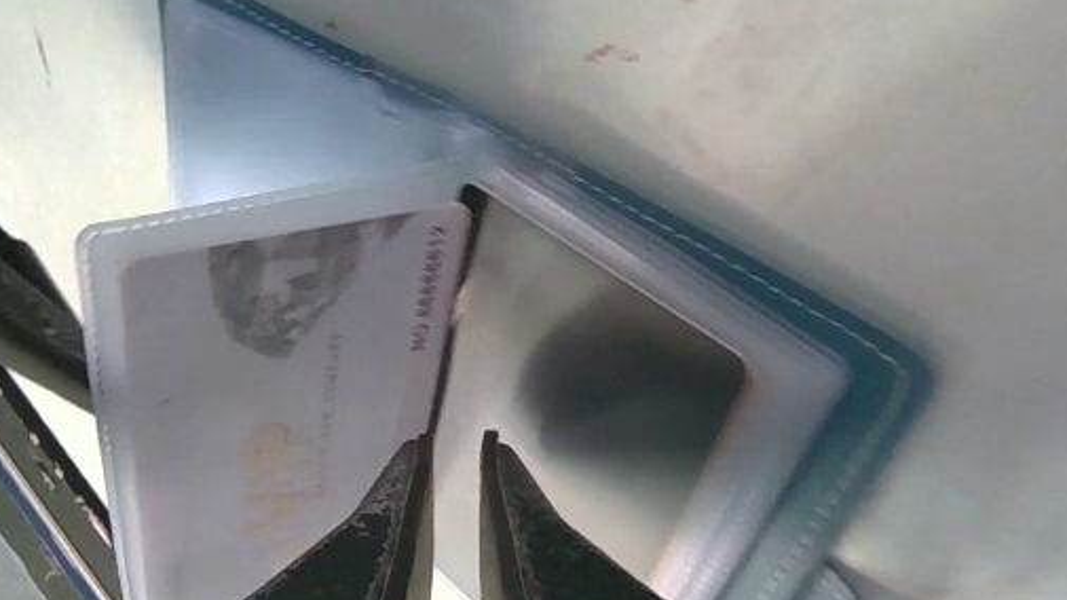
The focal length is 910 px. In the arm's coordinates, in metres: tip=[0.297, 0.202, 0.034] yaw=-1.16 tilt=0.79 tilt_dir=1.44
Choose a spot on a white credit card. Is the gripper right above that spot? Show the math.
White credit card: at (286, 324)
Where the gripper would land: (541, 398)
Offset right in the image ~ -0.015 m
Offset up in the image ~ 0.027 m
Image right, in the arm's axes = (cos(yaw), sin(yaw)) = (cos(-1.16), sin(-1.16)) = (0.399, -0.917)
Image up, in the arm's axes = (-sin(yaw), cos(yaw)) = (0.917, 0.399)
Move = offset right * image right + offset up * image up = -0.015 * (0.399, -0.917) + 0.027 * (0.917, 0.399) = (0.019, 0.025) m
Target = tip + move = (0.297, 0.202) + (0.019, 0.025) = (0.316, 0.227) m
Length of the move = sqrt(0.019**2 + 0.025**2) = 0.031 m
Lined up (within 0.02 m)? 0.031 >= 0.02, so no
